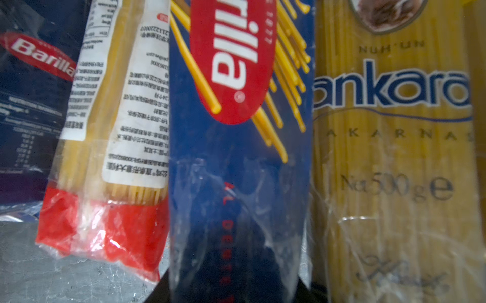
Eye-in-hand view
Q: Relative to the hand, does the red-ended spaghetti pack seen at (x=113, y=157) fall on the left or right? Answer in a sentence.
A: The red-ended spaghetti pack seen at (x=113, y=157) is positioned to the gripper's left.
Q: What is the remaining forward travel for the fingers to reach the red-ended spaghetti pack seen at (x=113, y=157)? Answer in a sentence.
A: The axial distance from the jaws to the red-ended spaghetti pack seen at (x=113, y=157) is 2.2 cm.
